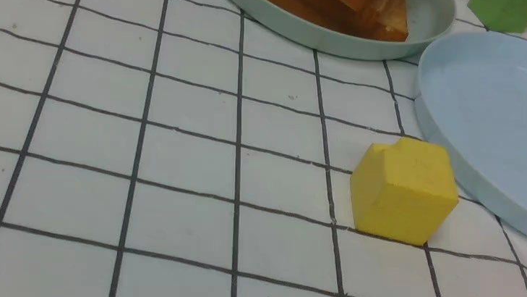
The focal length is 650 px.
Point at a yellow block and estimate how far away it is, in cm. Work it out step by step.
Location: (403, 185)
Edge pixels: (351, 176), (457, 202)
Apparent size = √((457 − 351)² + (202 − 176)²) = 109 px
Actual size ≈ 5.2 cm
Distance from the camera = focal length × actual size ÷ apparent size = 650 × 5.2 ÷ 109 = 31.0 cm
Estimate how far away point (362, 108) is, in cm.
37.7
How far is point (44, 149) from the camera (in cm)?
28.5
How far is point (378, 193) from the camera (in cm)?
29.2
